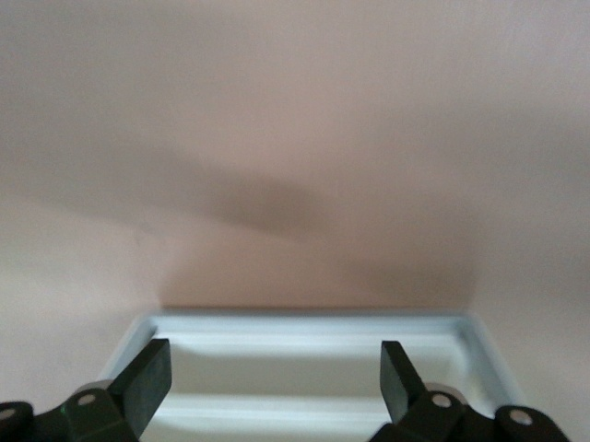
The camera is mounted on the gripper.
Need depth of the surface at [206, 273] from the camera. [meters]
Roughly 0.294 m.

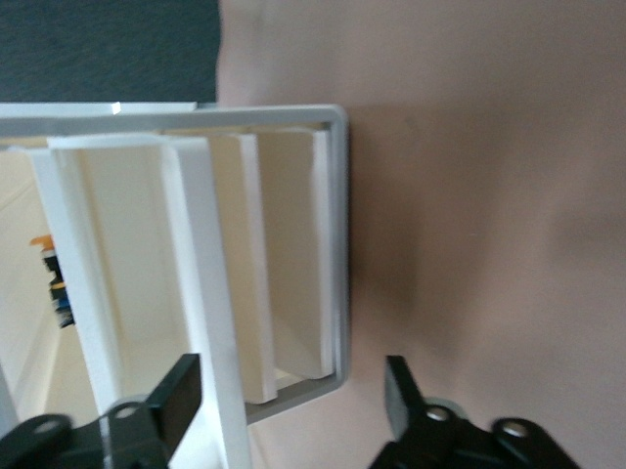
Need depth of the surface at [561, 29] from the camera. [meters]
Roughly 0.168 m.

